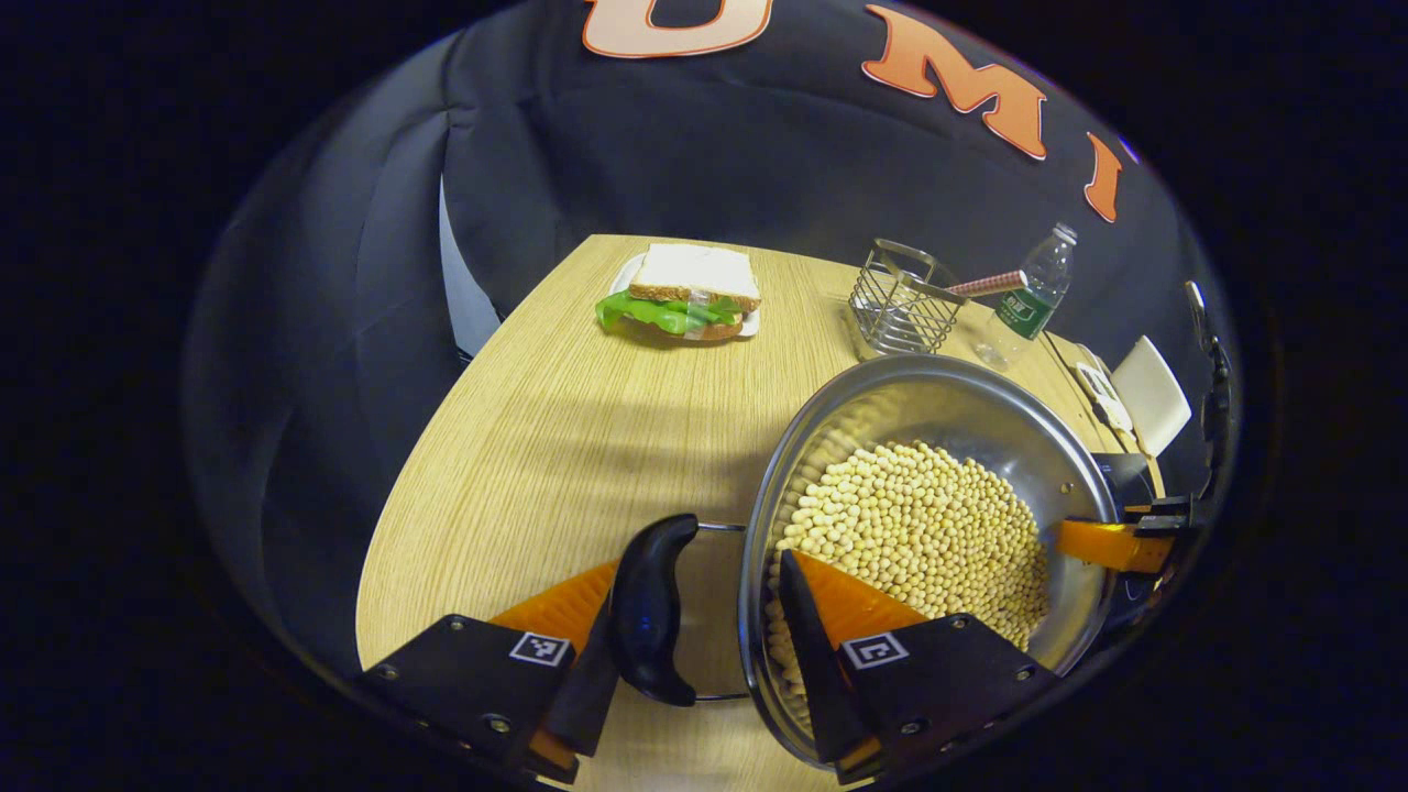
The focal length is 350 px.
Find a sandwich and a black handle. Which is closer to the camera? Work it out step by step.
Sandwich: at (691, 295), depth ≈ 26.2 cm
Black handle: at (642, 603), depth ≈ 9.7 cm
Depths: 9.7 < 26.2
Closer to the camera: black handle
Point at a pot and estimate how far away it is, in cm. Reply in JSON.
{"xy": [906, 397], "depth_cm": 18.2}
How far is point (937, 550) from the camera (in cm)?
15.9
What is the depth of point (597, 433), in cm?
21.9
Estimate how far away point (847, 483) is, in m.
0.183
